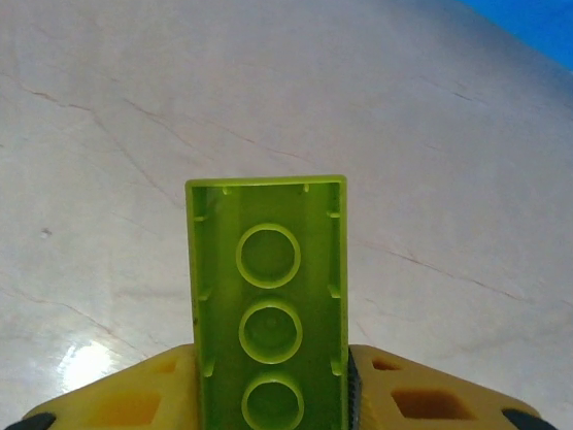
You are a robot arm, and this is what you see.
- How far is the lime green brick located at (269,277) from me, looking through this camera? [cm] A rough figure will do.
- The distance from the camera to the lime green brick located at (269,277) is 8 cm.
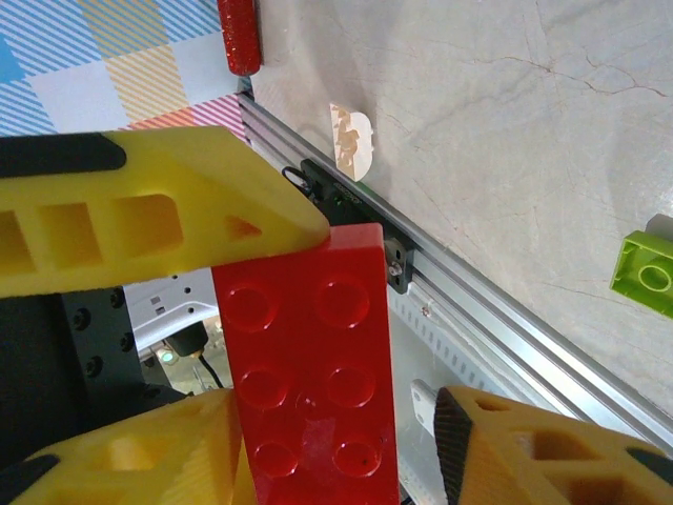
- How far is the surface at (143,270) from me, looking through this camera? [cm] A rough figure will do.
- The distance from the camera to the surface at (143,270) is 7 cm.
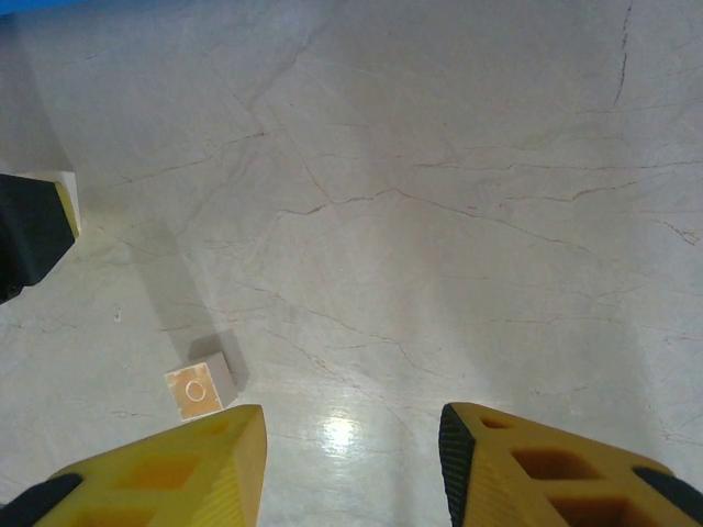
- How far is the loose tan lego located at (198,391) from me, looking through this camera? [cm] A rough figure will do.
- The distance from the camera to the loose tan lego located at (198,391) is 26 cm.
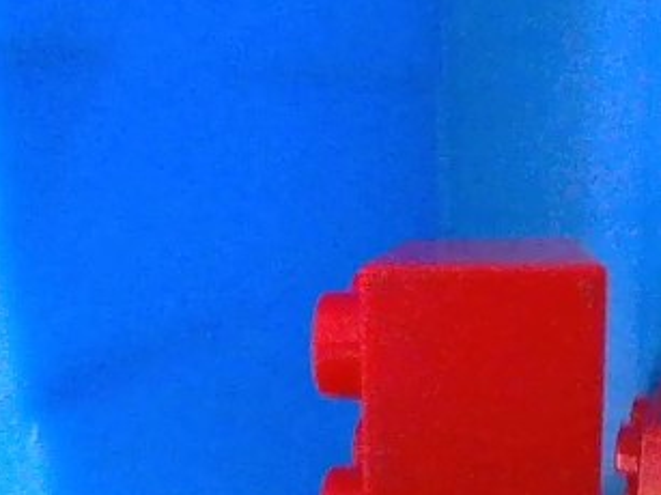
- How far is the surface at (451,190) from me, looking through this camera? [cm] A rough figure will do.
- The distance from the camera to the surface at (451,190) is 18 cm.
